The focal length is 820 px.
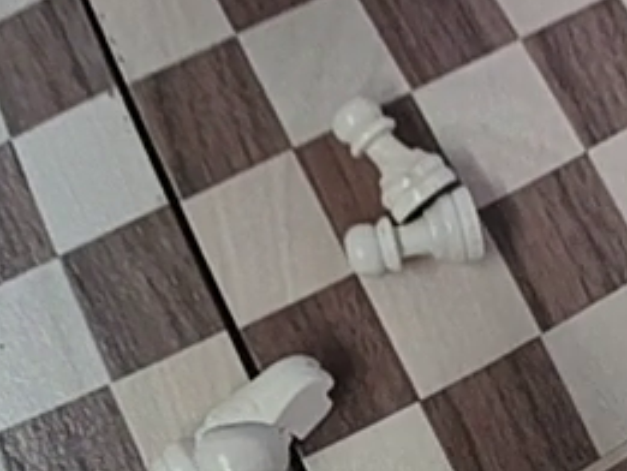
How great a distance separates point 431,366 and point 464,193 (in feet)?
0.122

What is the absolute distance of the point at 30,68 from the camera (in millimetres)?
183

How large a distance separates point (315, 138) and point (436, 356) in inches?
2.13

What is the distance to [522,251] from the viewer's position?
0.574 feet

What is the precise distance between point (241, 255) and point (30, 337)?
50mm

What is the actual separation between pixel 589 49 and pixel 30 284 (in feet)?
0.460

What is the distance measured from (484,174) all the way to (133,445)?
96 mm

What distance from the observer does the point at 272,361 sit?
17.1 cm

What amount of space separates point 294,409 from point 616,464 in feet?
0.237

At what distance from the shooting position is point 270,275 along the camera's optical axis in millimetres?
174

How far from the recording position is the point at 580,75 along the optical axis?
0.598ft

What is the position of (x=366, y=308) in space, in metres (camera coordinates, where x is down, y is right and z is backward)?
(0.015, 0.011, -0.173)

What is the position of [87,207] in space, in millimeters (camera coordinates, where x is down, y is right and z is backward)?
(-6, -50, -177)

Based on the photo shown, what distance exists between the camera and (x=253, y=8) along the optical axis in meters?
0.186

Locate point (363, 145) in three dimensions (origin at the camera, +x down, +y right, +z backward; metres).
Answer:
(-0.018, 0.010, -0.168)

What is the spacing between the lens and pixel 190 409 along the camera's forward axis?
0.557 ft

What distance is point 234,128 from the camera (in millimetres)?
180

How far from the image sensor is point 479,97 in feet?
0.595
